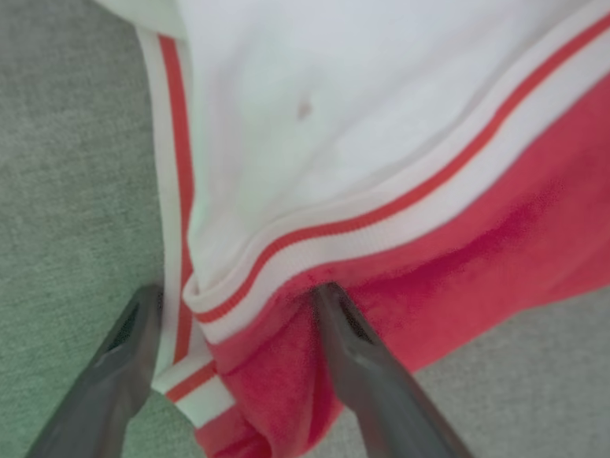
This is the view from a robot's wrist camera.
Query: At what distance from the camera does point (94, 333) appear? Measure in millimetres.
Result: 94
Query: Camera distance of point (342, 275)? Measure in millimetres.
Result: 106
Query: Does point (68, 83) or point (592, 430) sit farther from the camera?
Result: point (592, 430)
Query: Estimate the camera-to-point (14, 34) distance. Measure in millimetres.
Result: 82
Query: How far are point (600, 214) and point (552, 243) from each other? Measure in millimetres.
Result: 15
